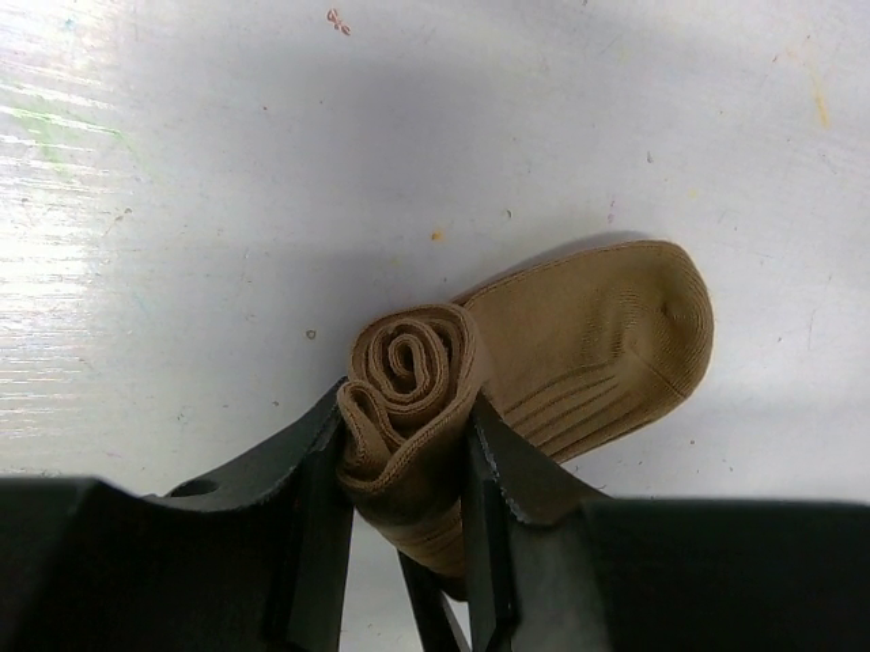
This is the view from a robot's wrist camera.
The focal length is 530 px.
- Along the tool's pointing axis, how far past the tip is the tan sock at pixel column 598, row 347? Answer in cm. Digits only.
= 2.4
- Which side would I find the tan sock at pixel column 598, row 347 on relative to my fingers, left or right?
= right
